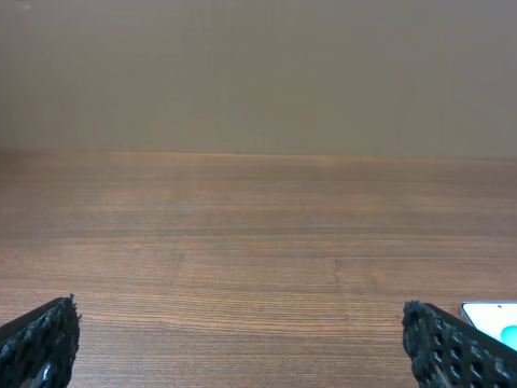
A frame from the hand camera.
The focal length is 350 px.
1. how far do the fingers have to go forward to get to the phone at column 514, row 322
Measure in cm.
I'd say 15.0 cm.
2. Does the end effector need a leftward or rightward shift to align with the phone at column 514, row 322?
Confirmed: right.
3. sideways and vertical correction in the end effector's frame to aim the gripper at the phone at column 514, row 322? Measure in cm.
You'd move 23.1 cm to the right and 15.9 cm down.
